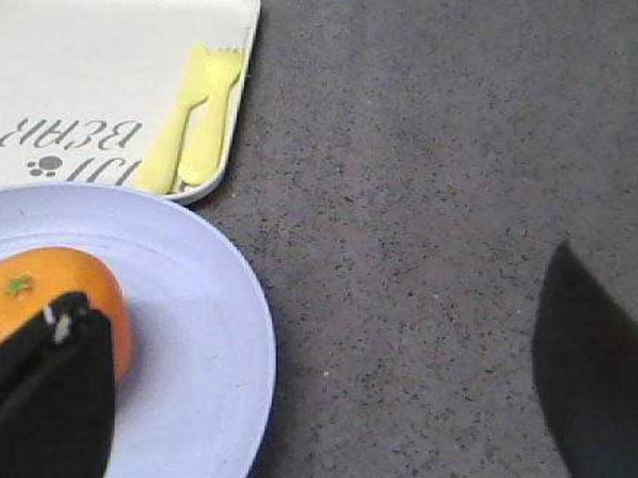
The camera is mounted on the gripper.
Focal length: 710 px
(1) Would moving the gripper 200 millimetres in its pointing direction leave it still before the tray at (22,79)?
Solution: yes
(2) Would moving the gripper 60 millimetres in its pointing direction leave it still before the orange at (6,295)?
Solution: yes
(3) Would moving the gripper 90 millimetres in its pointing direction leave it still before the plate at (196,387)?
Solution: yes
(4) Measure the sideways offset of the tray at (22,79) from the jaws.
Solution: left: 201 millimetres
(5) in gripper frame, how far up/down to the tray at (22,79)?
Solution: down: 64 millimetres
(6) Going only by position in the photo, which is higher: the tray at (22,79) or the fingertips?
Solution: the tray at (22,79)
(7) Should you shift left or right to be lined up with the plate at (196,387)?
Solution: left
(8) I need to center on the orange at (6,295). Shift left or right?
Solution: left
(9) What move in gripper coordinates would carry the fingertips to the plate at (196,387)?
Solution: left: 49 millimetres / down: 134 millimetres / forward: 151 millimetres
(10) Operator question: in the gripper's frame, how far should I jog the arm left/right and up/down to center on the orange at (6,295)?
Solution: left: 117 millimetres / down: 81 millimetres
